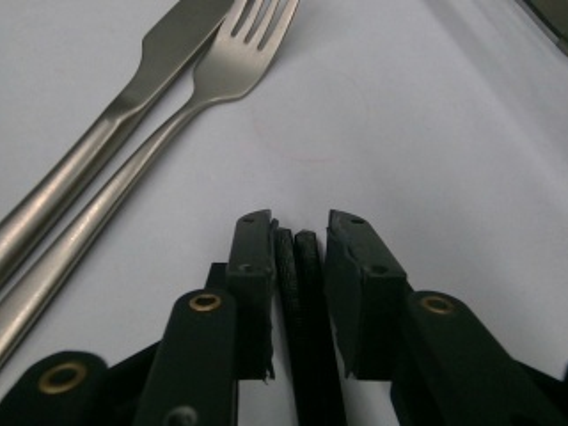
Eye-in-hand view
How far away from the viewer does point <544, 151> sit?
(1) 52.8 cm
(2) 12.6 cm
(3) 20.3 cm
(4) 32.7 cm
2
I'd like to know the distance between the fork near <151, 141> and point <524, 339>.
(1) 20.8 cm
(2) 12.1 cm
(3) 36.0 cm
2
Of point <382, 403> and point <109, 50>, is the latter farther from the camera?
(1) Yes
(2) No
1
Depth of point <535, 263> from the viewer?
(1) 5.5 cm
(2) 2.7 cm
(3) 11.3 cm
3
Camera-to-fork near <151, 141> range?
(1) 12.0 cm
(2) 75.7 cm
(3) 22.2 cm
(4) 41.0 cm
1
